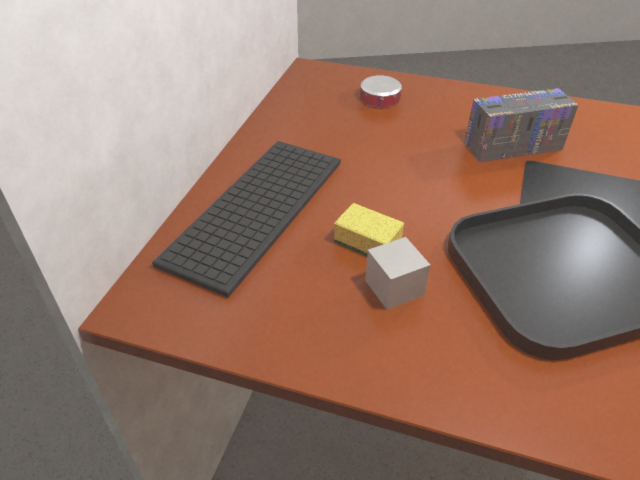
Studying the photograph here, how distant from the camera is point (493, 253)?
813mm

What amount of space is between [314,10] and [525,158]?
2.245 m

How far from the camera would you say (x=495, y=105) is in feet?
3.145

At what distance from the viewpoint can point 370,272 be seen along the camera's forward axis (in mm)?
754

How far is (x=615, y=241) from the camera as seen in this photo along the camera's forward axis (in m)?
0.833

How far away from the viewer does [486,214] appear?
84.7 centimetres

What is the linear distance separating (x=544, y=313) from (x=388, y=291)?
21.1cm

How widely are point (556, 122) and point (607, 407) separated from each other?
535mm

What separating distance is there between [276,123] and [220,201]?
279 mm

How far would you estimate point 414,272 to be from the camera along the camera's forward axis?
713mm

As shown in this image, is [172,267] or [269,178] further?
[269,178]

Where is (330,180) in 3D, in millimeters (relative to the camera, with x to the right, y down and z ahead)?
(18, -103, 953)

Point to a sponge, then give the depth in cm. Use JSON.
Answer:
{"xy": [365, 229], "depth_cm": 79.9}

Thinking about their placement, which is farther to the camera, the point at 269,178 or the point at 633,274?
the point at 269,178

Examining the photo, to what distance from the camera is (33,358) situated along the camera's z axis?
1625mm

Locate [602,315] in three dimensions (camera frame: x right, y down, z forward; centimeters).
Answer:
(37.4, 10.0, 72.7)

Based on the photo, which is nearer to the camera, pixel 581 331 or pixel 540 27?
pixel 581 331

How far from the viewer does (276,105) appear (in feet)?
3.754

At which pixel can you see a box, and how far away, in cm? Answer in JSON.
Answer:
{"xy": [519, 124], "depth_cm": 95.8}
